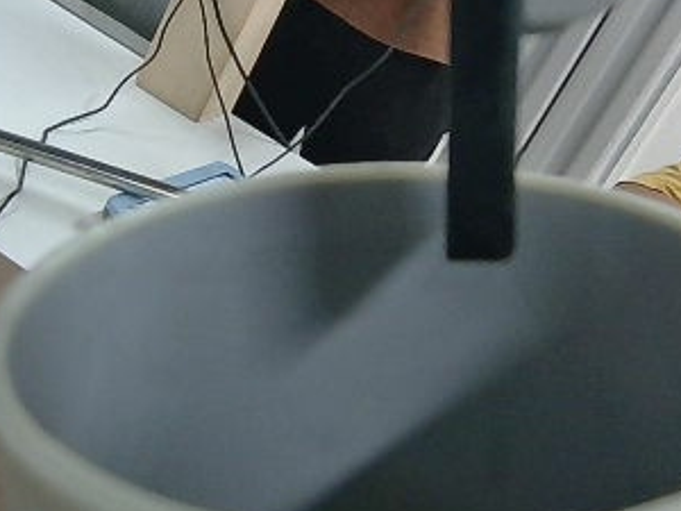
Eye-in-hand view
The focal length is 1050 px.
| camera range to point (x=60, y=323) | 12.3 centimetres |
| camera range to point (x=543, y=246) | 14.0 centimetres |
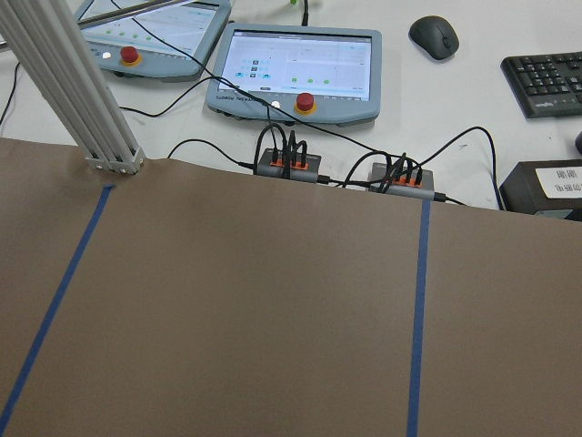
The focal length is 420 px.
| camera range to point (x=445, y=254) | 48.9 centimetres |
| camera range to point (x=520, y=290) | 46.7 centimetres |
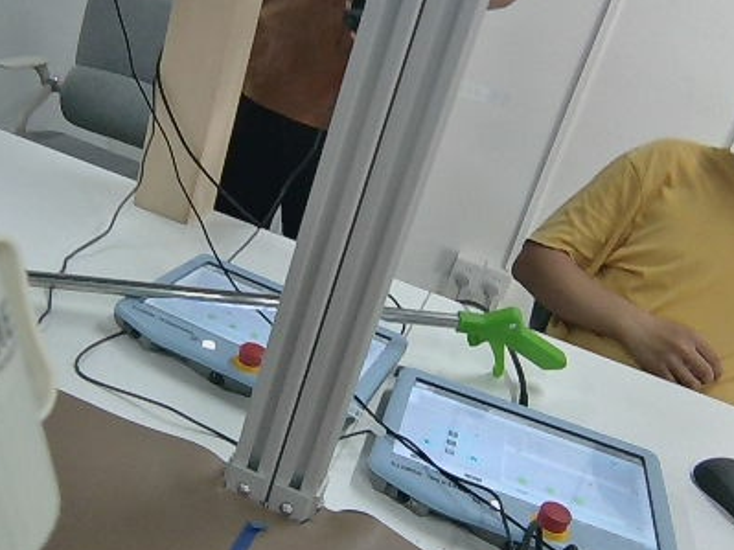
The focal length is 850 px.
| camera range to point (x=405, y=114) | 48.0 centimetres |
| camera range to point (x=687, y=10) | 219.9 centimetres |
